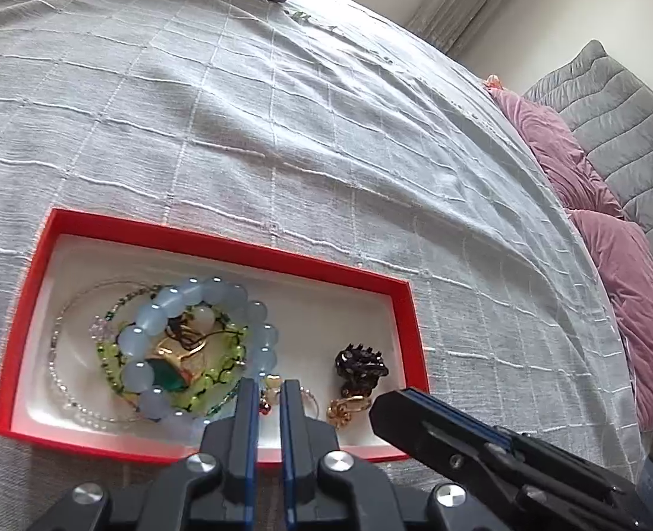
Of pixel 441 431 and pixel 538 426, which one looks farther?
pixel 538 426

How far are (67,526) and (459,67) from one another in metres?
1.68

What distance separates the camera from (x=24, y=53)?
21.8 cm

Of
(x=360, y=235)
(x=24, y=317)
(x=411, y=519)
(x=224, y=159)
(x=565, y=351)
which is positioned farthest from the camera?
(x=565, y=351)

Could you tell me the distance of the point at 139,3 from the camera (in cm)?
36.9

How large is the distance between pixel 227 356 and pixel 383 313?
8.8 cm

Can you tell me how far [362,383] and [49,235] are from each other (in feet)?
0.49

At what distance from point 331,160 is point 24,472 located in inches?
12.19

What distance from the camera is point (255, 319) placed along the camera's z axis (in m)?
0.16

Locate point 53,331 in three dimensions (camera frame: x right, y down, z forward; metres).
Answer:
(-0.103, 0.023, 0.109)

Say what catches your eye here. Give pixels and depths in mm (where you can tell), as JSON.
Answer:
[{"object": "pale blue bead bracelet", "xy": [194, 342]}, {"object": "grey bedspread", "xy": [224, 122], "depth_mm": 278}, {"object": "red tray", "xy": [215, 244], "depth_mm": 154}, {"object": "green beaded bracelet", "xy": [224, 378]}]

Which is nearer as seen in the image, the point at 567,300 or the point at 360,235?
the point at 360,235

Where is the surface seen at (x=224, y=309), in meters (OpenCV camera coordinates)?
(-0.043, 0.018, 0.150)

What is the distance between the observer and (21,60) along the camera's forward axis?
0.696 ft

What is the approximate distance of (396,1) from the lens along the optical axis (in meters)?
1.88

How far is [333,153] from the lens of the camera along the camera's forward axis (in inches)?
12.81

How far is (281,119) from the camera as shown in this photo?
0.34m

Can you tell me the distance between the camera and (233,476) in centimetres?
6.9
